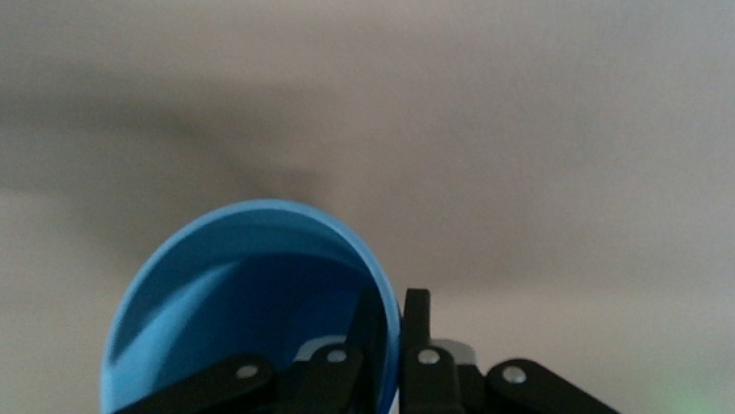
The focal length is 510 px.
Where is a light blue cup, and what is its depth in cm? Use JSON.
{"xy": [262, 277], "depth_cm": 18.5}
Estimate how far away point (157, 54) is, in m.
0.170
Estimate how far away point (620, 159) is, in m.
0.239
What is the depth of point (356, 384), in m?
0.110
